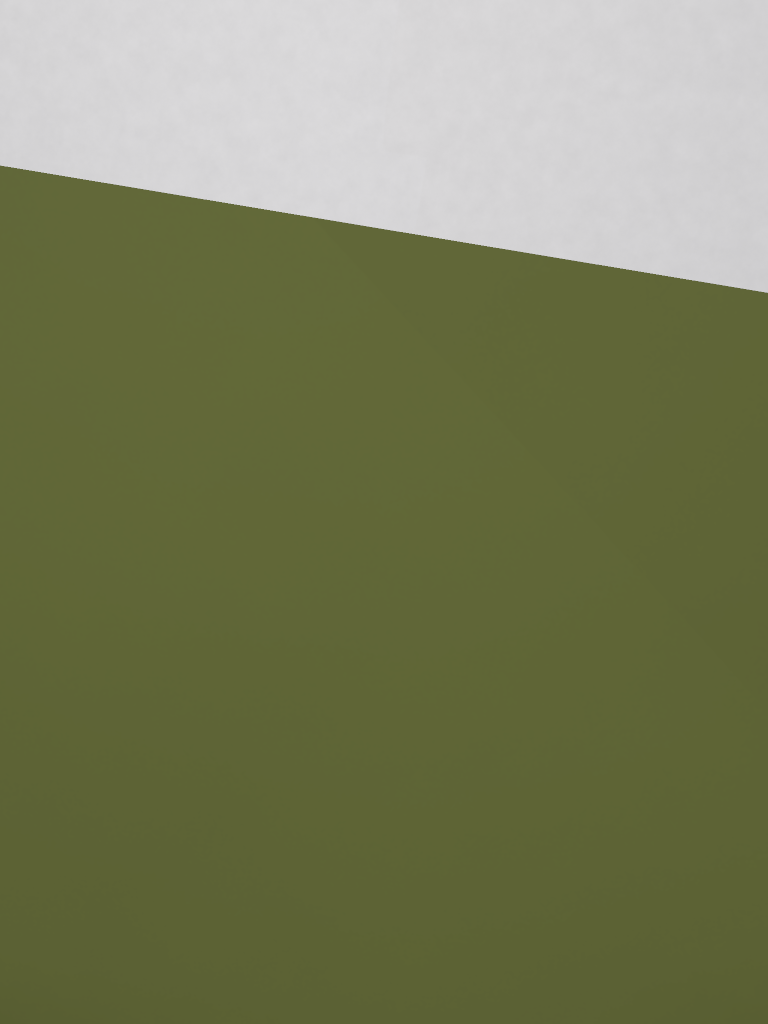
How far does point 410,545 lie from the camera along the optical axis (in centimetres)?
15.3

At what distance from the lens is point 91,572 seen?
0.513 feet

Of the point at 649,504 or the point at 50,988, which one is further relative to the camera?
the point at 50,988

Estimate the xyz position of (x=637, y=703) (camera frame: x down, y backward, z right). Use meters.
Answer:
(0.030, -0.157, 0.039)

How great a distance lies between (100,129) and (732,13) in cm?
192.2

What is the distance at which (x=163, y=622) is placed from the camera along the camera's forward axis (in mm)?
158

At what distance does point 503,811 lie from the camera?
0.16 meters

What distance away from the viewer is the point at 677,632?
154 millimetres

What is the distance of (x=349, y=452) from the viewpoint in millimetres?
150

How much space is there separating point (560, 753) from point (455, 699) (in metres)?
0.02

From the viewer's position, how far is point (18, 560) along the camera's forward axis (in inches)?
6.17

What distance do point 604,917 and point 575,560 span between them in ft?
0.20

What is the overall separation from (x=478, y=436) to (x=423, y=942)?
8.5 cm

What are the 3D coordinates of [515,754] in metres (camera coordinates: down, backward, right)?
(0.038, -0.159, 0.021)

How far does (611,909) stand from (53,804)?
9.3 cm

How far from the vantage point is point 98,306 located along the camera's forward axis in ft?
0.48

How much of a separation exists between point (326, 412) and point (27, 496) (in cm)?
4.8

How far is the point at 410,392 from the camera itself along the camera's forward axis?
14.8 cm

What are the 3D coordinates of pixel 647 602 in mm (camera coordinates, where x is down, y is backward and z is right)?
(14, -153, 40)
